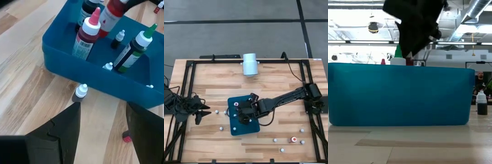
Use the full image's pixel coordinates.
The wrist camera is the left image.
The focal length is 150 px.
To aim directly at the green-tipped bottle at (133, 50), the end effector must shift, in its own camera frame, up.
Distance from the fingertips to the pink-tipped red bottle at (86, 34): 16.0 cm.
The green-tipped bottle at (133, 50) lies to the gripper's right.
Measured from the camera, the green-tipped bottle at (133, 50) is 27.7 cm away.
